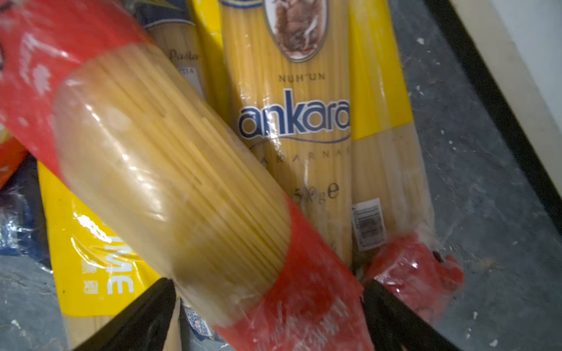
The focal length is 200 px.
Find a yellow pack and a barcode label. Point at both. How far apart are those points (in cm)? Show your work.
Yellow pack: at (102, 275), depth ≈ 12.6 cm
Barcode label: at (369, 229), depth ≈ 15.8 cm
Gap across the image ≈ 18.9 cm
Depth gap = 15.8 − 12.6 = 3.2 cm
Distance = √(gap across the image² + depth gap²) = √(18.9² + 3.2²) = 19.2 cm
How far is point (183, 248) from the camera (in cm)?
8.6
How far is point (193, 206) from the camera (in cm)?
8.4
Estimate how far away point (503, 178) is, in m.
0.202
